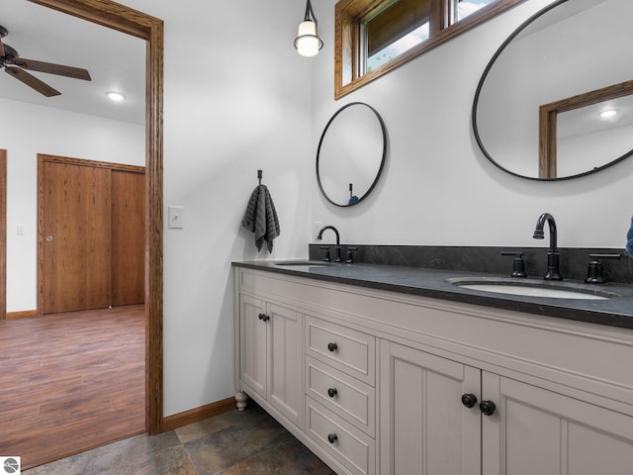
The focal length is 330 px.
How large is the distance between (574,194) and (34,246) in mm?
5213

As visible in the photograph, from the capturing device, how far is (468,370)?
840 mm

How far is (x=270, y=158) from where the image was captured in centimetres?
216

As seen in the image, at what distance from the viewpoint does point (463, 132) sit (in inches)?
58.3

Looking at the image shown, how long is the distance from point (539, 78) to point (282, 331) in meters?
1.48

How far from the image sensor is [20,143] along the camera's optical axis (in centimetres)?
395

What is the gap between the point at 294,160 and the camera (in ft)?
7.46

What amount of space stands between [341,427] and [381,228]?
102 cm

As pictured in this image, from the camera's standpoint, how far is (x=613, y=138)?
1076 millimetres

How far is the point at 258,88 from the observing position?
211 cm

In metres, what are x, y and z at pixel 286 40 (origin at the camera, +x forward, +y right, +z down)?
(2.22, -0.20, -1.32)

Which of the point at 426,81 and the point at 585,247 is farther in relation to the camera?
the point at 426,81

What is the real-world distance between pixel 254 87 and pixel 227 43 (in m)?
0.28

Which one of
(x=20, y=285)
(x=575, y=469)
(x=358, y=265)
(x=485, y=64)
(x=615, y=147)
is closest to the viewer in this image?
(x=575, y=469)

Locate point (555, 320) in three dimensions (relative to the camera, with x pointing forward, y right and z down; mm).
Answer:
(682, 492, 170)

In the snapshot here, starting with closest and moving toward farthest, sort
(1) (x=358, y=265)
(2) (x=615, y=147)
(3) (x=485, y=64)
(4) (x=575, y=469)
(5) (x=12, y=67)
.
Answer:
(4) (x=575, y=469)
(2) (x=615, y=147)
(3) (x=485, y=64)
(1) (x=358, y=265)
(5) (x=12, y=67)

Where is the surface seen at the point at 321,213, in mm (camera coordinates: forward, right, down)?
(2287, 38, -167)

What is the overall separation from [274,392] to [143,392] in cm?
109

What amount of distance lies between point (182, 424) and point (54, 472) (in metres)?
0.54

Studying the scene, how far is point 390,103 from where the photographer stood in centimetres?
182

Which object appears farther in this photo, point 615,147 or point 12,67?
point 12,67

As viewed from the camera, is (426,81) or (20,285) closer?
(426,81)

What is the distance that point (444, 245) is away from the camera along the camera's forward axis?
153 cm
